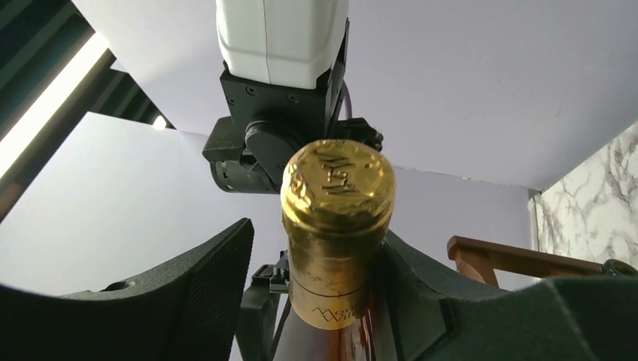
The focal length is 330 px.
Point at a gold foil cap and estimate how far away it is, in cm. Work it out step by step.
Location: (338, 187)
Opposite edges: (282, 183), (394, 189)
Size in pixels = √((394 - 282)² + (189 - 183)²) = 112 px
Real size ≈ 2.9 cm
Depth = focal length × real size / size in pixels = 330 × 2.9 / 112 = 8.5 cm
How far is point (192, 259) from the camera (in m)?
0.093
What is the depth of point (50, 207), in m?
0.754
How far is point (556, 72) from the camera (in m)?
0.505
